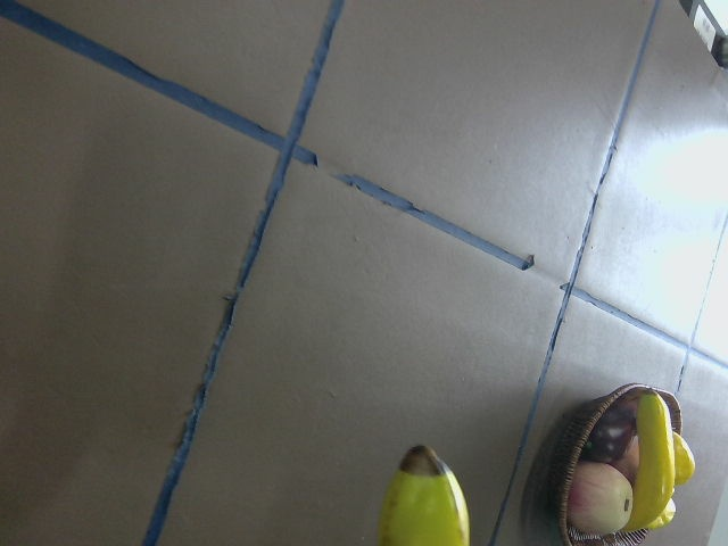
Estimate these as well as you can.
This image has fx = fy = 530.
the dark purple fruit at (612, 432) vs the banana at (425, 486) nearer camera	the banana
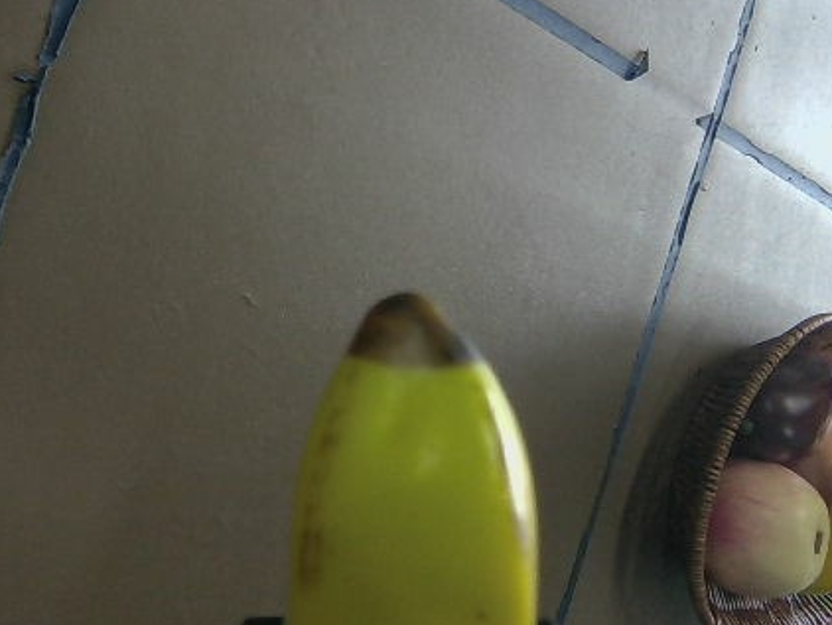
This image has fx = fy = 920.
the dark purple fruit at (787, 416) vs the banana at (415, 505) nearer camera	the banana
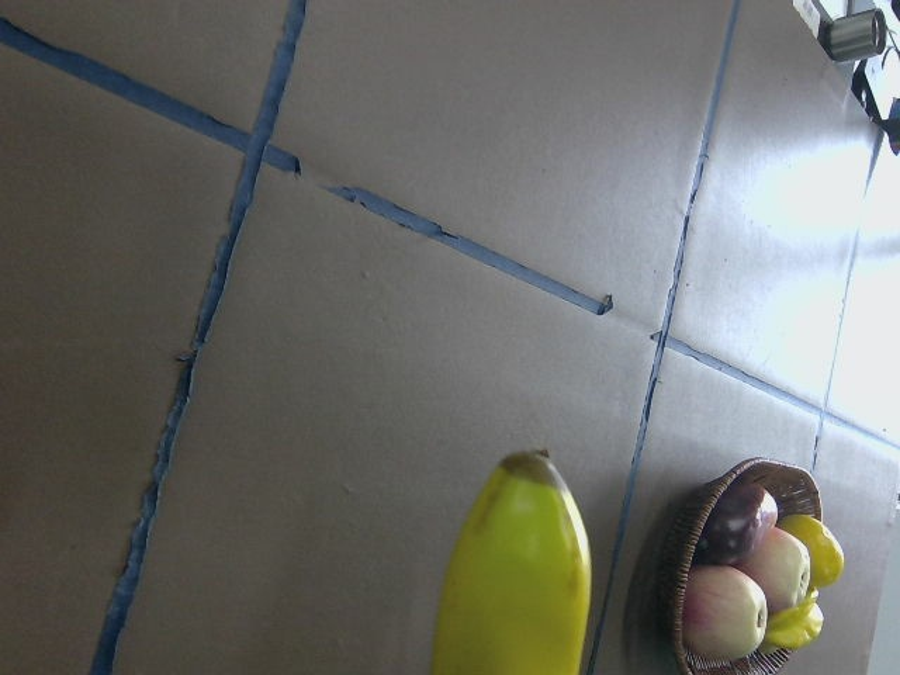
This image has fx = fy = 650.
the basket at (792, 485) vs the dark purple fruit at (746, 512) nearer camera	the dark purple fruit
